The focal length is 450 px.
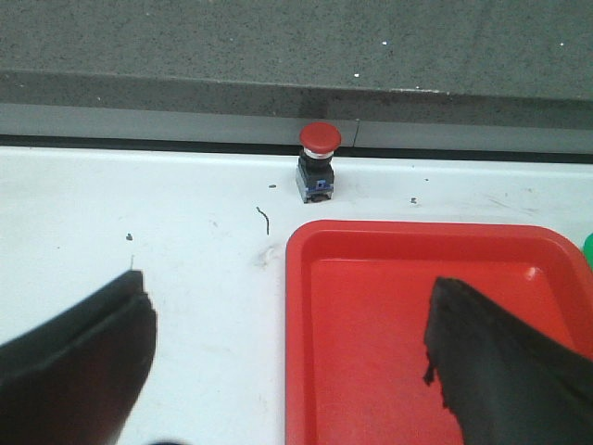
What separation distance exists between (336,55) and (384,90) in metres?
0.068

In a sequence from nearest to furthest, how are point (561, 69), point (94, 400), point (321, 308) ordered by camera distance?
1. point (94, 400)
2. point (321, 308)
3. point (561, 69)

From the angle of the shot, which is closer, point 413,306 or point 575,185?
point 413,306

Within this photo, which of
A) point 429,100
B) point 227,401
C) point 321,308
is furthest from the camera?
point 429,100

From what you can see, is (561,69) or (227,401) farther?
(561,69)

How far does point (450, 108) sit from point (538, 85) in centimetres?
9.0

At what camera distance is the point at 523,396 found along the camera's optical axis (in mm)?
75

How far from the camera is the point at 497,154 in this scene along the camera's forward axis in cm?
52.4

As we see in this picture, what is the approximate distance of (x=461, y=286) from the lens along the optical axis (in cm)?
9.7

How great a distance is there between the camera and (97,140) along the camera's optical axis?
49.7 cm

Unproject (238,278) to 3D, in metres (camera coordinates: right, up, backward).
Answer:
(-0.051, -0.067, -0.398)

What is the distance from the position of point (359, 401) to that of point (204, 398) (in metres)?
0.114

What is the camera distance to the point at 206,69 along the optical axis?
17.00 inches

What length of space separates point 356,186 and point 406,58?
0.140 meters

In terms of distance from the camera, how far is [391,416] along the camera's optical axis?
1.085 ft

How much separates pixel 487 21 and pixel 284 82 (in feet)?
0.884

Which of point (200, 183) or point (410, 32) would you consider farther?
point (410, 32)

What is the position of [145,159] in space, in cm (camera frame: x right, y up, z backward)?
(-16.1, 4.5, -48.5)

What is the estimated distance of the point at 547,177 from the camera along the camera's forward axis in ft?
1.662

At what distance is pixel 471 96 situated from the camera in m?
0.440

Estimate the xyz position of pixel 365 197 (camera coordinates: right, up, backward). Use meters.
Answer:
(0.071, 0.005, -0.472)

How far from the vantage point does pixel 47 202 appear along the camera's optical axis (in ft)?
1.443

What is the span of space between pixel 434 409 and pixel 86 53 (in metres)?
0.432
